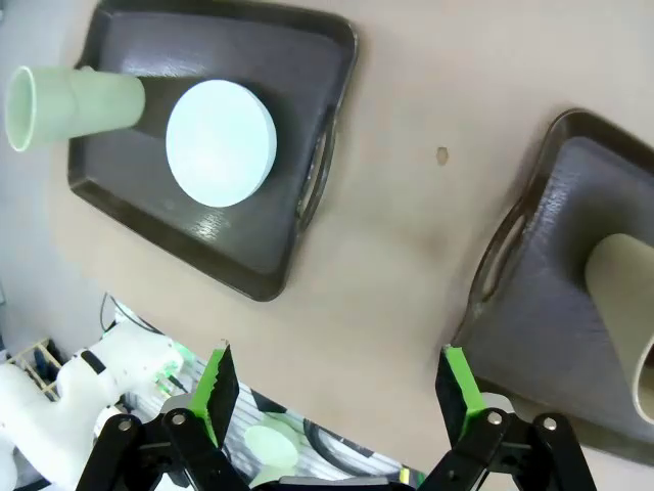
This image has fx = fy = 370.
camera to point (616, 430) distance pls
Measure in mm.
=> 299mm.
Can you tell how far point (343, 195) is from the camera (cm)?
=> 34cm.
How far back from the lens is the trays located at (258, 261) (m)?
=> 0.40m.
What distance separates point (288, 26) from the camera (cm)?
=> 30cm.
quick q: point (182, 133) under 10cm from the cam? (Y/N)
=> N.
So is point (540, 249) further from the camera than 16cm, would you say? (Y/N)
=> Y.
